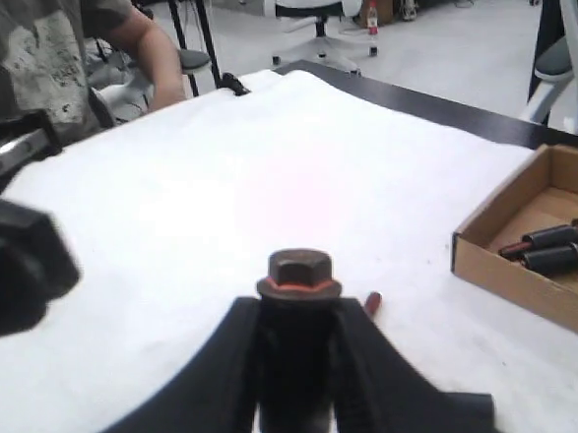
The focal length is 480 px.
**Looking at this photo, is the dark sleeve at (294, 367) or the point at (162, 252) farther from where the picture was taken?**
The point at (162, 252).

**How far into the scene is the point at (510, 196), counting from the camera in mm?**
Approx. 393 millimeters.

**For this image, is the camera closer to the point at (395, 157) or not, when compared with the point at (324, 26)?**
Yes.

